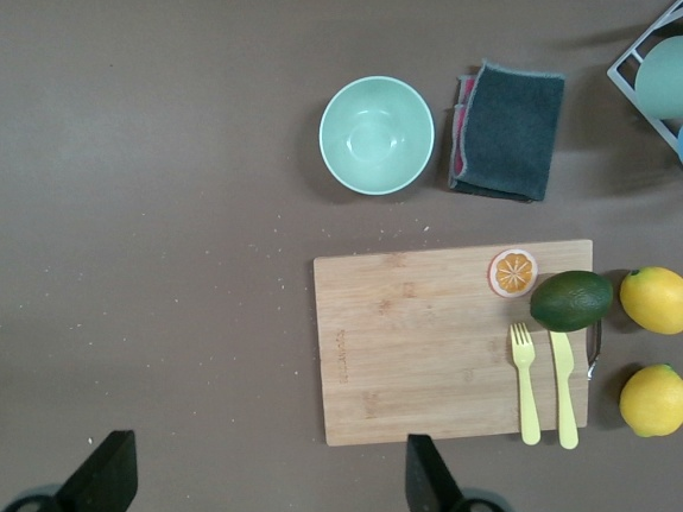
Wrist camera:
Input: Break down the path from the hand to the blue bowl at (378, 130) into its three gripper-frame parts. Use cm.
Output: 9.5 centimeters to the right; 18.3 centimeters up; 37.2 centimeters forward
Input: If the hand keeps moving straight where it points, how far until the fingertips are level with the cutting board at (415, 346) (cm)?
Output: 38.4 centimeters
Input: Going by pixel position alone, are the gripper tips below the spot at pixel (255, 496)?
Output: no
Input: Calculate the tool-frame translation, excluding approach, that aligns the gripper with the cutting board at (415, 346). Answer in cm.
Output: 14.6 centimeters to the right; 6.8 centimeters down
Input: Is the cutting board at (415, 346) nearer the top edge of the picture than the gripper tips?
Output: yes
